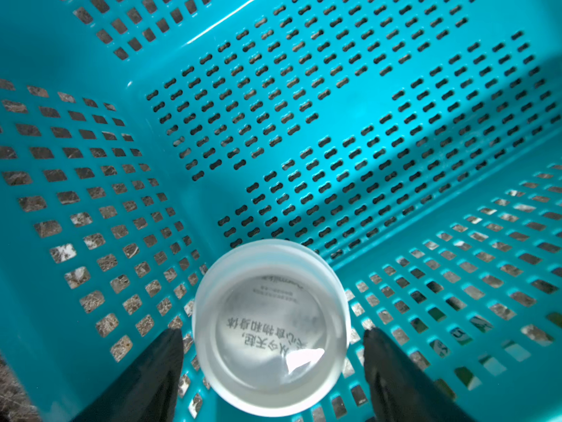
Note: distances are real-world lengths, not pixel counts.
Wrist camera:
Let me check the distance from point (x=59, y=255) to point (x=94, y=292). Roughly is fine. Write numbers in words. two centimetres
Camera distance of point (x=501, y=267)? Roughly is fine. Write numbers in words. thirteen centimetres
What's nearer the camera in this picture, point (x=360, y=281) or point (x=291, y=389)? point (x=291, y=389)
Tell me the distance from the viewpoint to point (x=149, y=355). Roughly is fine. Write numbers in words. eight centimetres
